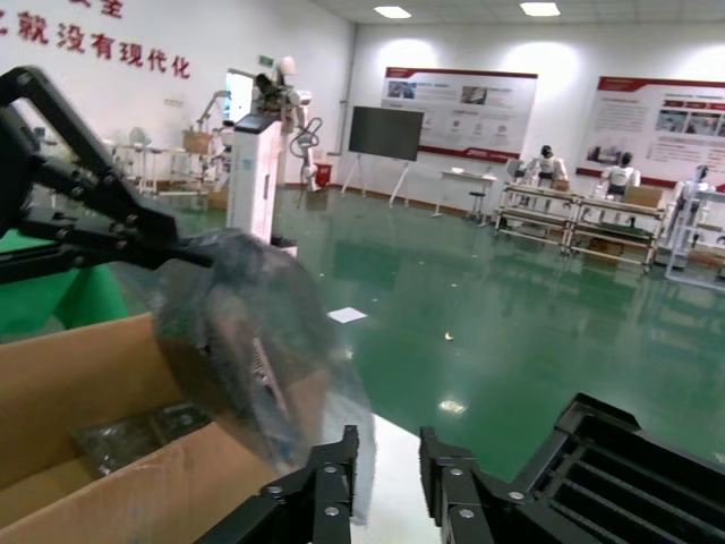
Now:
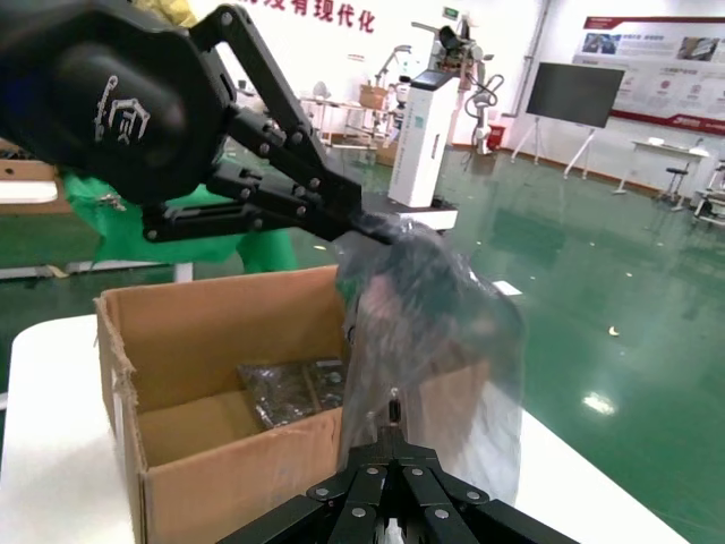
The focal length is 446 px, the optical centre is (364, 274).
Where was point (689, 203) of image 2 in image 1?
[490, 219]
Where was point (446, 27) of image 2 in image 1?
[262, 75]
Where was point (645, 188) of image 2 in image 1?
[455, 210]
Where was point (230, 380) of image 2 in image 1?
[63, 449]
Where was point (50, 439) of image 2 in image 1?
out of view
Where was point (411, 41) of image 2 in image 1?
[230, 87]
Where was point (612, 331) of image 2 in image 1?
[447, 336]
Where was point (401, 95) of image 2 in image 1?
[227, 139]
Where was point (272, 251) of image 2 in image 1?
[100, 309]
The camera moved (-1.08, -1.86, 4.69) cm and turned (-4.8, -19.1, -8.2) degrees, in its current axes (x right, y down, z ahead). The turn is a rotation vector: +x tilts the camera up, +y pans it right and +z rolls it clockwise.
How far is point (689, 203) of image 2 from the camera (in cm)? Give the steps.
Same point in image 1: (490, 219)
Lens distortion: small
With the camera's turn undone = (490, 219) rotated by (4.8, 19.1, 8.2) degrees = (689, 201)
Shift in y = 201 - 203 = -2 px, too small to triangulate
Estimated depth ~ 561.2 cm
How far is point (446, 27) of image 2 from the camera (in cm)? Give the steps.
Same point in image 1: (262, 75)
Lens distortion: small
With the camera's turn undone = (262, 75) rotated by (4.8, 19.1, 8.2) degrees = (444, 28)
Shift in x = 444 - 446 = -2 px, too small to triangulate
Estimated depth ~ 309.0 cm
